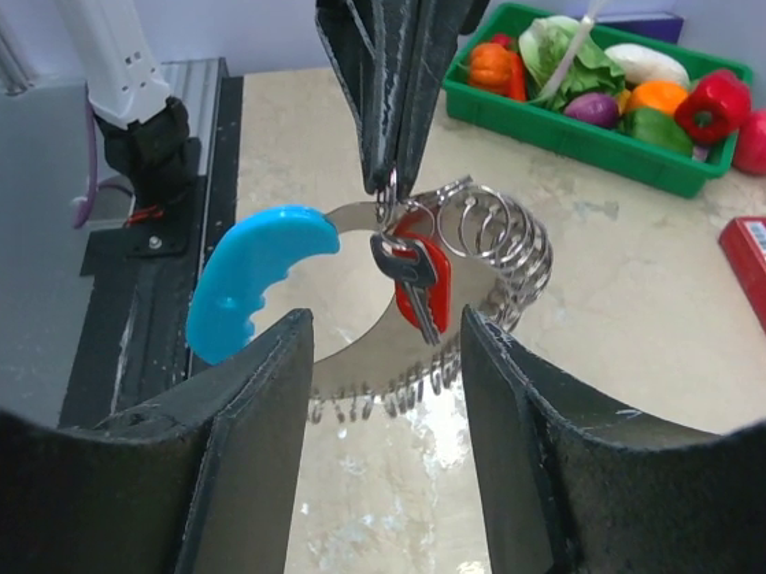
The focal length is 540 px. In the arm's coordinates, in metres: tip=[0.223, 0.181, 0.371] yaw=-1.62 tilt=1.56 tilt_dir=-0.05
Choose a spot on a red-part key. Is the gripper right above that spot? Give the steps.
Red-part key: pixel (439, 293)
Where the gripper would land: (390, 561)
Error right in the image ≈ 0.018 m
Error up in the image ≈ 0.023 m
Image right, in the arm's axes = (cos(yaw), sin(yaw)) = (cos(-1.62), sin(-1.62)) = (-0.049, -0.999)
Image up, in the arm's axes = (-sin(yaw), cos(yaw)) = (0.999, -0.049)
Move = error right · image right + error up · image up = 0.018 · (-0.049, -0.999) + 0.023 · (0.999, -0.049) = (0.022, -0.019) m
Target = tip + move = (0.223, 0.181) + (0.022, -0.019) = (0.245, 0.162) m
Length of the move = √(0.022² + (-0.019)²) = 0.029 m
Lined up (within 0.02 m)? 0.029 ≥ 0.02, so no
